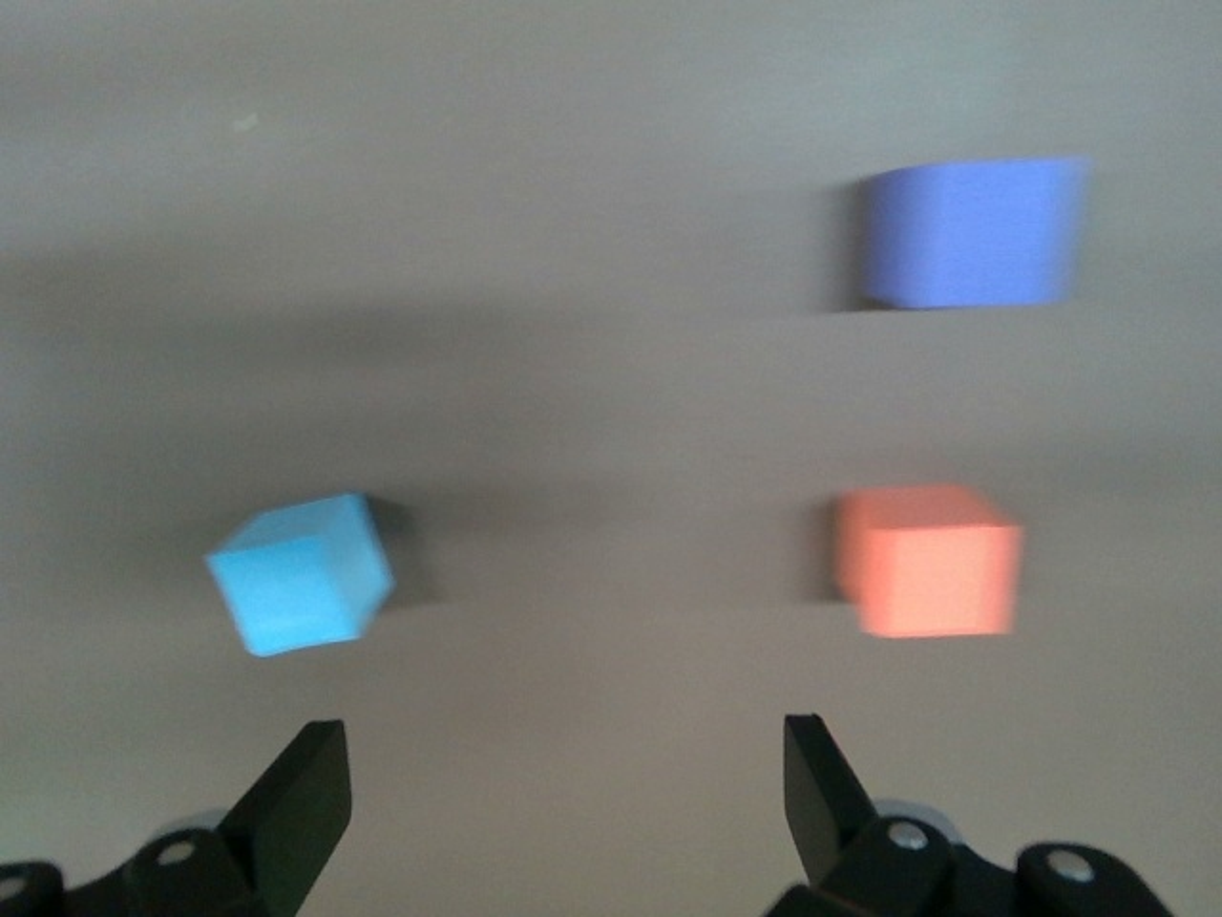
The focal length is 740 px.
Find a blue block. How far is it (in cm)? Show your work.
Position in the image: (300, 570)
Opposite edges: (225, 597), (386, 556)
Span in the image = sqrt((386 - 225)^2 + (597 - 556)^2) = 166 px
Physical span ≈ 8.5 cm
Depth = focal length * physical span / span in the image = 740 * 8.5 / 166 = 37.9 cm
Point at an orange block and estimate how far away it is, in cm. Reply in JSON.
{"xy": [927, 558], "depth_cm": 36.5}
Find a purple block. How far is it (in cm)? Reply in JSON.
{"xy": [972, 230], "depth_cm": 31.3}
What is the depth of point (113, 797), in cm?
49.5
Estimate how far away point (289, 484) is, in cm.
42.1
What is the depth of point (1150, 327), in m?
0.383
